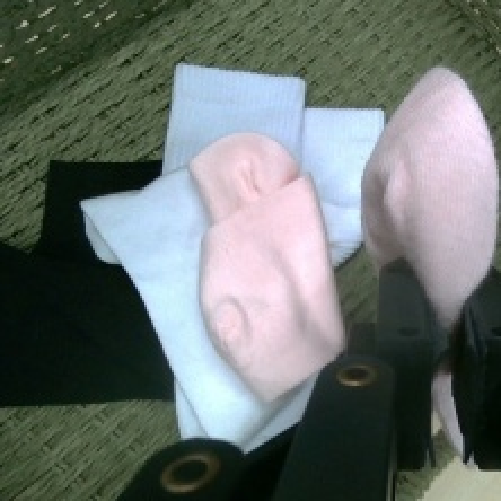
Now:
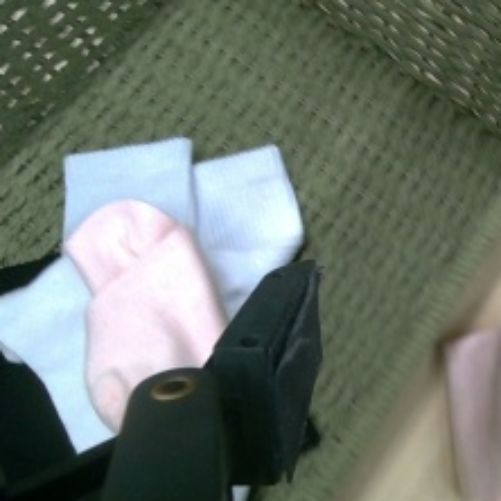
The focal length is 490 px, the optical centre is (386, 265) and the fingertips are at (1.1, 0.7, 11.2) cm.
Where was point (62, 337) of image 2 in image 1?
[163, 250]
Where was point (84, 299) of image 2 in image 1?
[191, 218]
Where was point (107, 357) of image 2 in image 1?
[224, 284]
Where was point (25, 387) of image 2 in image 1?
[119, 289]
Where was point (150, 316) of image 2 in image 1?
[268, 254]
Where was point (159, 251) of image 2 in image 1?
[283, 193]
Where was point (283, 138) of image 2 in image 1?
[385, 102]
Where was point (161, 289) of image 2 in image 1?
[280, 231]
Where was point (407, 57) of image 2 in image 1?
out of view
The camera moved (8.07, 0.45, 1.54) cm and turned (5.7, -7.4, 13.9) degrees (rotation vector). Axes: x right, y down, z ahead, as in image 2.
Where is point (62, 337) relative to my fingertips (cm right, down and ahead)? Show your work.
In image 1: (163, 250)
Lens distortion: small
Without the rotation = (163, 250) rotated by (-5.7, 7.4, -13.9) degrees = (242, 342)
Disparity in x = 242 − 62 = 180 px
Pixels from centre = 242 − 386 = -144 px
Depth = (focal length × move right − pixels from centre × move ahead) / disparity = (490 × 8.07 − (-144) × 1.54) / 180 = (3954.3 − (-221.76)) / 180 = 4176.06 / 180 = 23.2 cm
Right of the camera ≈ -15.5 cm
Down from the camera ≈ 3.4 cm
From the fingertips = (right, down, depth) − fingertips = (-15.5, 3.4, 23.2) − (1.1, 0.7, 11.2) = (-16.6, 2.7, 12.0) cm
If I closed now, would that point be between the fingertips? no
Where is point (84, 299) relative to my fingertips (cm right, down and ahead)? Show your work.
In image 1: (191, 218)
Lens distortion: small
Without the rotation = (191, 218) rotated by (-5.7, 7.4, -13.9) degrees = (261, 306)
Disparity in x = 261 − 84 = 177 px
Pixels from centre = 261 − 386 = -125 px
Depth = (focal length × move right − pixels from centre × move ahead) / disparity = (490 × 8.07 − (-125) × 1.54) / 177 = (3954.3 − (-192.5)) / 177 = 4146.8 / 177 = 23.4 cm
Right of the camera = (x − centre x) × depth / focal length = (84 − 386) × 23.4 / 490 = -14.4 cm
Down from the camera = (y − centre y) × depth / focal length = (299 − 265) × 23.4 / 490 = 1.6 cm
From the fingertips = (right, down, depth) − fingertips = (-14.4, 1.6, 23.4) − (1.1, 0.7, 11.2) = (-15.5, 0.9, 12.2) cm
If I closed now, would that point be between the fingertips? no
